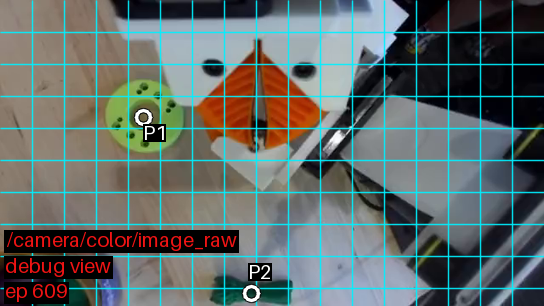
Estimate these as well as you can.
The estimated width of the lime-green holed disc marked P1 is 0.09 meters.
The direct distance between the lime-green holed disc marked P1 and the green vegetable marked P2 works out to 0.25 meters.
